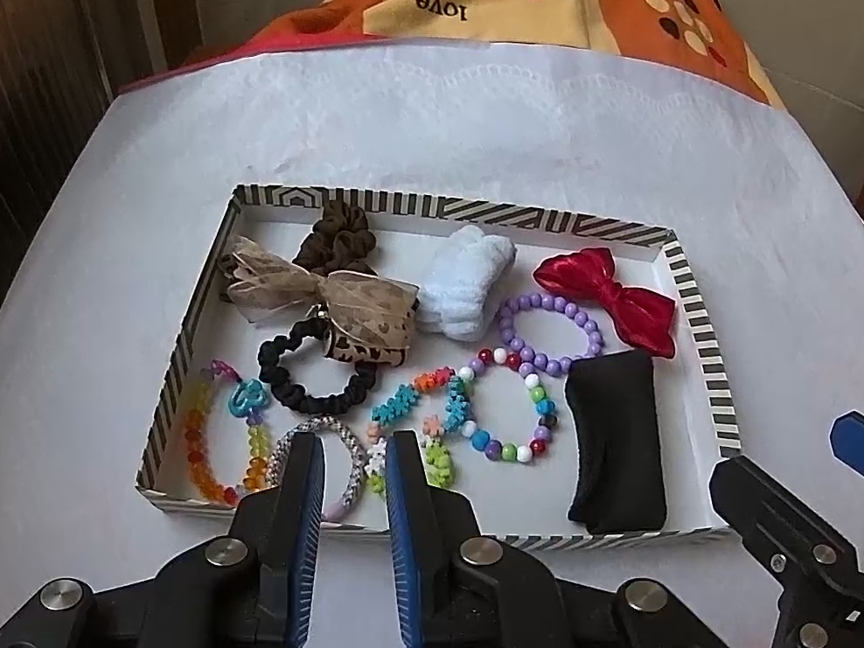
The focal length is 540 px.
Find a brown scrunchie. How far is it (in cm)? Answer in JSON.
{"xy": [335, 240], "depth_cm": 35.4}
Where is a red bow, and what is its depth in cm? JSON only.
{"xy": [610, 301], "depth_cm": 32.6}
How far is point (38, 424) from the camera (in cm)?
29.0
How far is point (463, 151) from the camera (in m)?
0.421
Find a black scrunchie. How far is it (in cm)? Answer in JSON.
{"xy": [313, 375], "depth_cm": 31.7}
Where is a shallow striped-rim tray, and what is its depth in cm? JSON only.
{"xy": [702, 327], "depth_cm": 30.6}
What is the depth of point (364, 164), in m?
0.424
